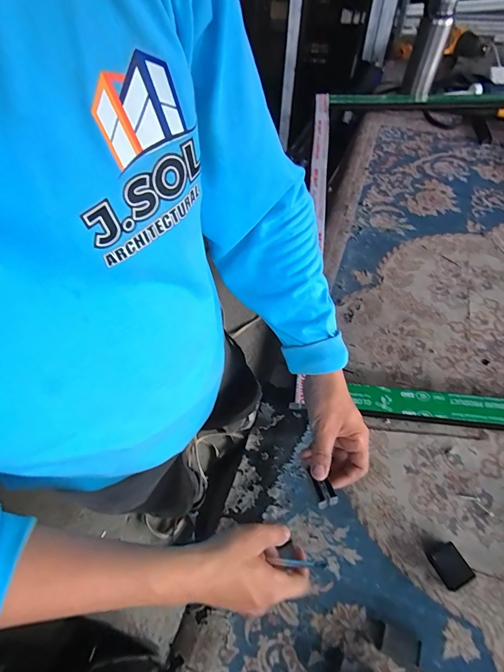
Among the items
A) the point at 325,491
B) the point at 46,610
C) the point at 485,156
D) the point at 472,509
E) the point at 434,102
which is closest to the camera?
the point at 46,610

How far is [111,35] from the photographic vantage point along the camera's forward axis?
0.169 meters

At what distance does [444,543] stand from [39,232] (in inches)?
22.08

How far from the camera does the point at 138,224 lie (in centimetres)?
22.7

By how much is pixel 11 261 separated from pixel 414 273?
27.88 inches

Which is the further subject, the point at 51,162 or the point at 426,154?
the point at 426,154

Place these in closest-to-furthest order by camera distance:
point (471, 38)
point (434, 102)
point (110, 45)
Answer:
1. point (110, 45)
2. point (434, 102)
3. point (471, 38)

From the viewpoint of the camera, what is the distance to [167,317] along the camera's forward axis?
303 millimetres

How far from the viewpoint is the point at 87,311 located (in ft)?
0.794

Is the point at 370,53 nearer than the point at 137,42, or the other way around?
the point at 137,42

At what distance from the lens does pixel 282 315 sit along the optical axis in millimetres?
416

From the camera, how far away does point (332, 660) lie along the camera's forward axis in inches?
16.22

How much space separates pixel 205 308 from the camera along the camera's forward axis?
35.7cm

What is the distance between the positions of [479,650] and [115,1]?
2.161 feet

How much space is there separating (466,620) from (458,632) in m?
0.016

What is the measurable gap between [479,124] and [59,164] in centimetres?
122.4

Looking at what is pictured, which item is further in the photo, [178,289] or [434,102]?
[434,102]

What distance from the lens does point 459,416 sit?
0.536 metres

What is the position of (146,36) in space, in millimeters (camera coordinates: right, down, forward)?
(-53, -152, 177)

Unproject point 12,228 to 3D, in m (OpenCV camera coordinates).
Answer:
(-0.121, -0.054, 0.178)

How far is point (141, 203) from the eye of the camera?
220 millimetres

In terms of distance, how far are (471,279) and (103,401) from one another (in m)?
0.725

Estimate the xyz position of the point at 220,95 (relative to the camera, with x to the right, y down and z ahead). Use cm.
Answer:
(-2.2, -16.5, 24.1)
